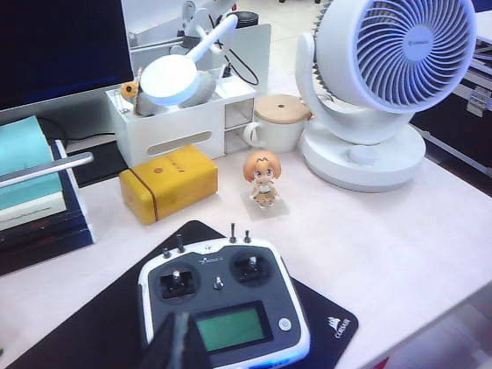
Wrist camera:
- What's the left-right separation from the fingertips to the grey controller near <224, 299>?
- 0.5 inches to the right.
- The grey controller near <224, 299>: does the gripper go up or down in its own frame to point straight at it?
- Down.
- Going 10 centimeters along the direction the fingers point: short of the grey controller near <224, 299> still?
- yes
